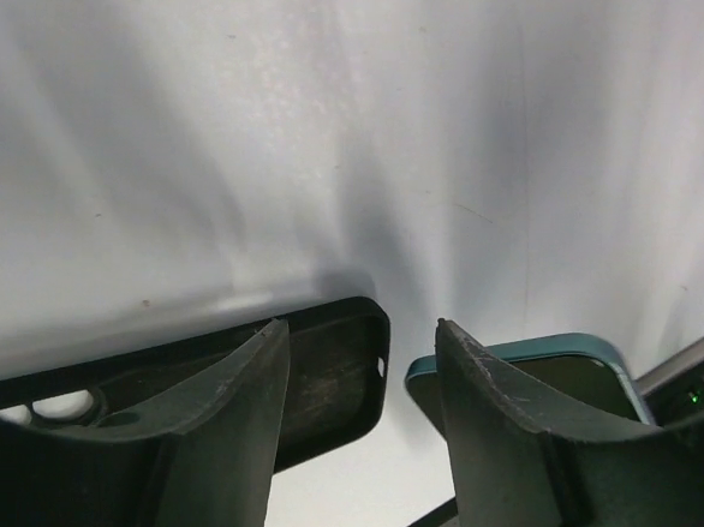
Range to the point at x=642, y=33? I'd estimate 0.191 meters.
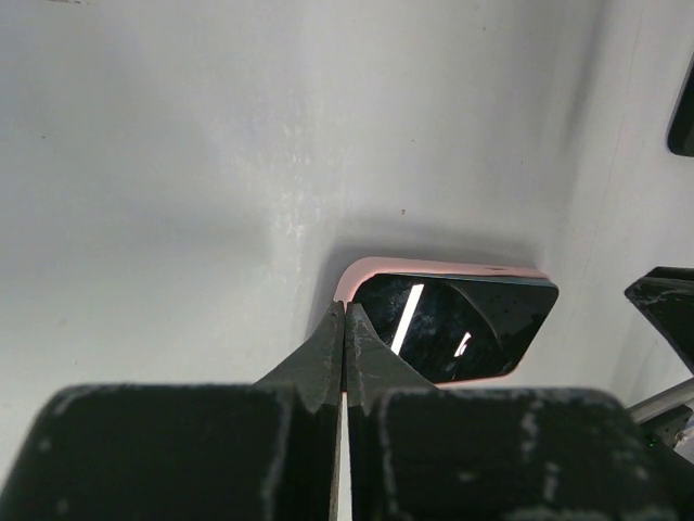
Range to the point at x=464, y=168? I'd estimate 0.206 meters.
